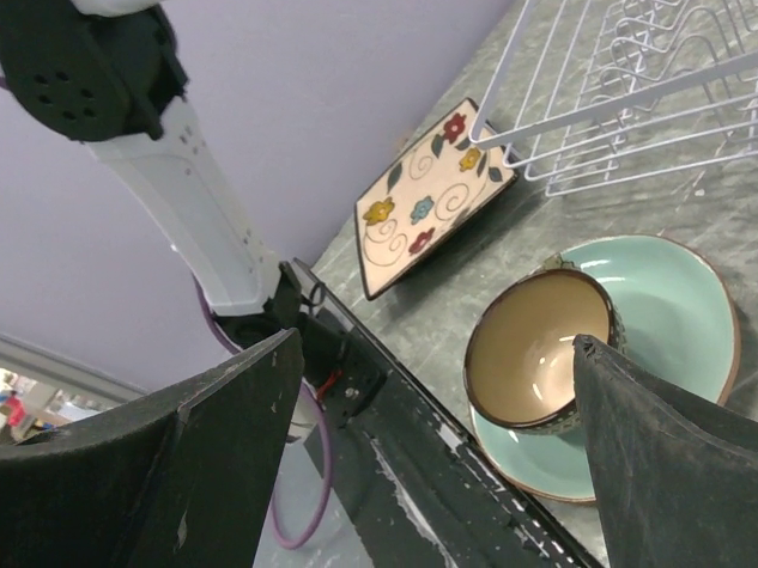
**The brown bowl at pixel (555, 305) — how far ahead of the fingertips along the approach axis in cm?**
14.1

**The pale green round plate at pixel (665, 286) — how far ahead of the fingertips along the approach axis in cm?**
14.6

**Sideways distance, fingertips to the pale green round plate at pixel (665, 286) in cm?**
right by 15.2

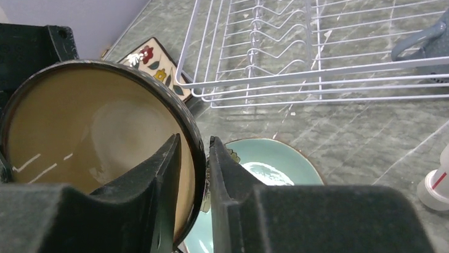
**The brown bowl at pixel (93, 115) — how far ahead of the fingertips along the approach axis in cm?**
1.4

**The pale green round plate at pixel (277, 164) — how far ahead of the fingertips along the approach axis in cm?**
9.8

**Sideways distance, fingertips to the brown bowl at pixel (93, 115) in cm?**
left by 5.8

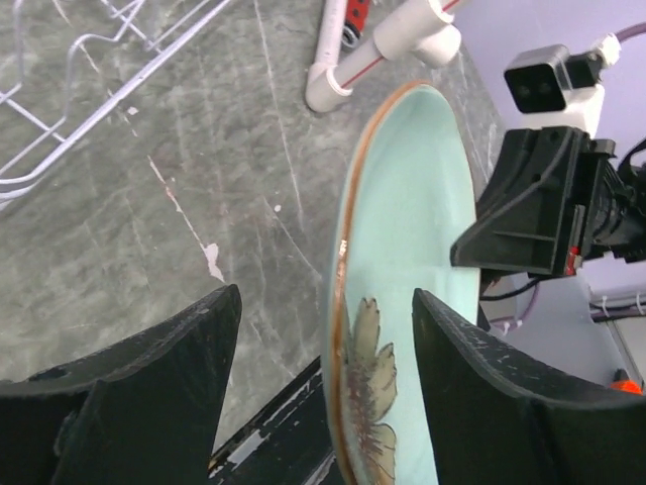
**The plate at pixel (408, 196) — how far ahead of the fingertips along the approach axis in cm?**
7.5

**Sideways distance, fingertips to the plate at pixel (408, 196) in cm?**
right by 3.8

